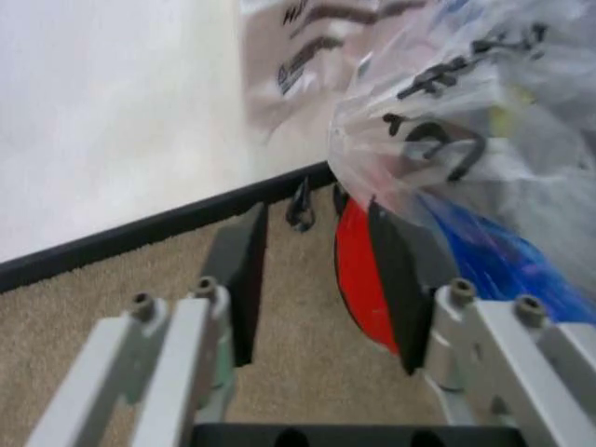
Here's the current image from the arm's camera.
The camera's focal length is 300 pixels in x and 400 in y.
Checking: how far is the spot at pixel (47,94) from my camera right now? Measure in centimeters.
33 cm from the camera.
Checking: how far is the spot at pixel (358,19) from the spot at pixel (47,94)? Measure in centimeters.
Somewhere around 36 cm.
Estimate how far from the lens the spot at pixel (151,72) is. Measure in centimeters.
35 cm from the camera.
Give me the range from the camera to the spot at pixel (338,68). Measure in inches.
The camera is 17 in from the spot at pixel (338,68).
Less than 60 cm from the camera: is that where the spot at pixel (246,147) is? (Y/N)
Y
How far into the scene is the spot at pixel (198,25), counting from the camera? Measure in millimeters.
It's roughly 337 mm from the lens.
